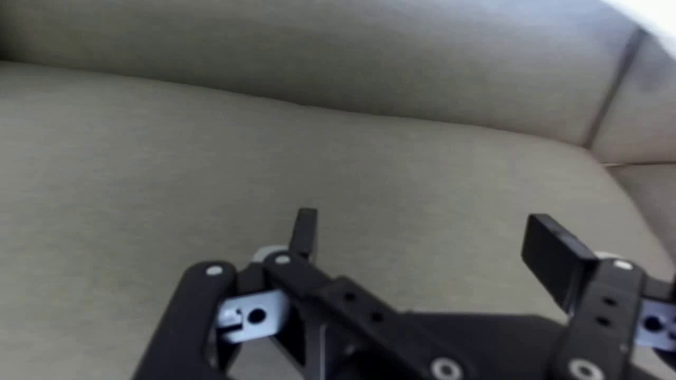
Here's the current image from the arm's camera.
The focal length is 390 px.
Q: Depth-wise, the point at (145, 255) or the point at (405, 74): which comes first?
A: The point at (145, 255).
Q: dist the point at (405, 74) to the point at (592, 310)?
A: 15.5 inches.
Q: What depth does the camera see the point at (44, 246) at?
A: 9.3 inches.
